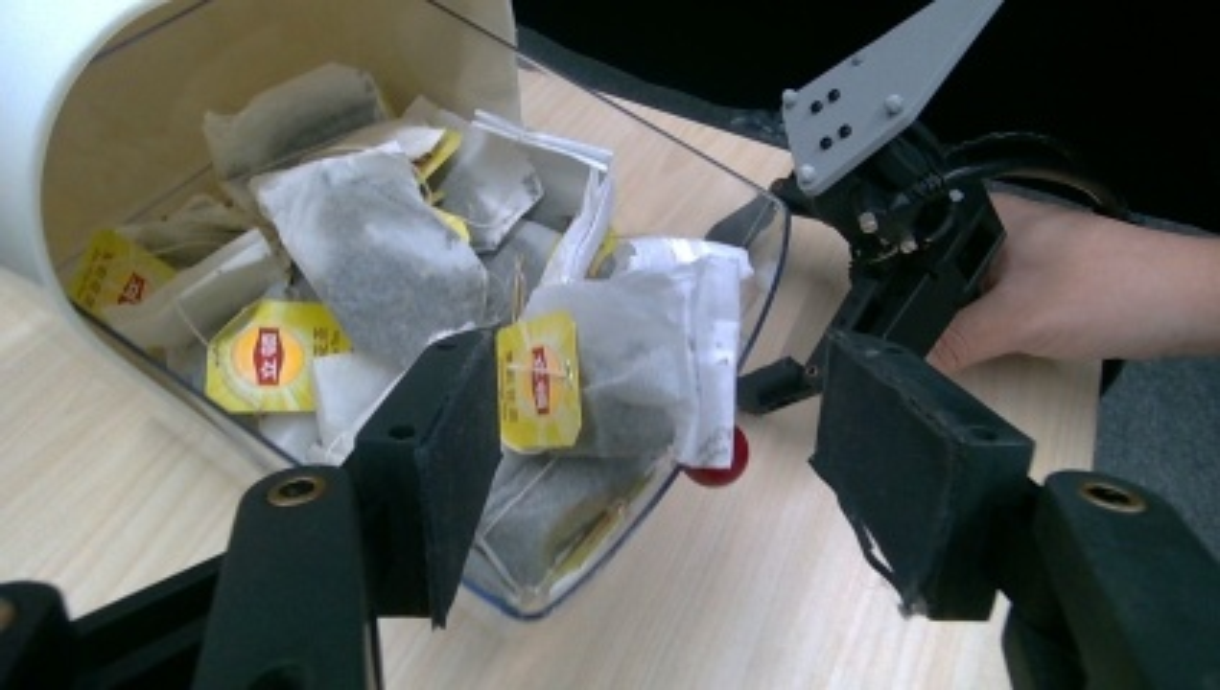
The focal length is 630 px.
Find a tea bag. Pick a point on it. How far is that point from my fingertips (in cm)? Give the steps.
Where the fingertips would meet: at (663, 386), depth ≈ 11.4 cm
Tea bag: at (395, 274), depth ≈ 15.5 cm
Ahead = object depth - fingertip depth = 15.5 - 11.4 = 4.1 cm
Right of the fingertips ≈ -6.3 cm
Down from the fingertips ≈ -2.5 cm
Total distance = √(ahead² + right² + down²) = √(4.1² + (-6.3)² + (-2.5)²) = 7.9 cm
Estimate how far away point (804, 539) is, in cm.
26.2
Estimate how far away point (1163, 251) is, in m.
0.237
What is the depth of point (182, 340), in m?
0.149
